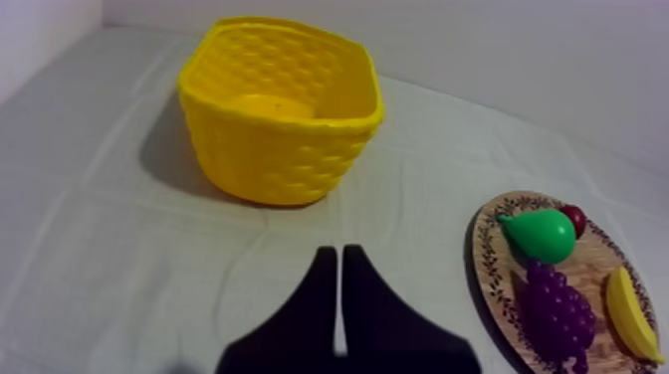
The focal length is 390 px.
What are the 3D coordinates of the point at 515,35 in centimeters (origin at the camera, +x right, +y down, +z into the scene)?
(36.5, -31.2, 67.0)

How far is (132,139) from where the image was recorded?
417 millimetres

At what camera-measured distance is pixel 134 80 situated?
520 mm

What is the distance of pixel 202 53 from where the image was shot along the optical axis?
0.374 m

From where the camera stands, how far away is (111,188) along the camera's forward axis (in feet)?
1.150

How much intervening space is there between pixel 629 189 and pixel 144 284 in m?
0.913

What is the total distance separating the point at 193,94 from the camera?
0.299 metres

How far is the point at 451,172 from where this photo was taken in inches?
20.77

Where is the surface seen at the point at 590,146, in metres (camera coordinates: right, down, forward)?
(0.641, -0.108, 0.803)

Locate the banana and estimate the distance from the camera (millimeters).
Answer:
(631, 316), 348 millimeters

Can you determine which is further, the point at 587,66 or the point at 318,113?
the point at 587,66

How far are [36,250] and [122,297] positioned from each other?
106 millimetres

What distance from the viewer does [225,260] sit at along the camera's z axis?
32.7 cm

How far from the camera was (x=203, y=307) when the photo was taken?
28.6 centimetres

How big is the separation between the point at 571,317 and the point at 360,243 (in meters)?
0.228

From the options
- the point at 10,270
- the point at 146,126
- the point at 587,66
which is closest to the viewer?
the point at 10,270

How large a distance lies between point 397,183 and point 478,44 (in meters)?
0.411

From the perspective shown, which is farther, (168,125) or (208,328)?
(168,125)
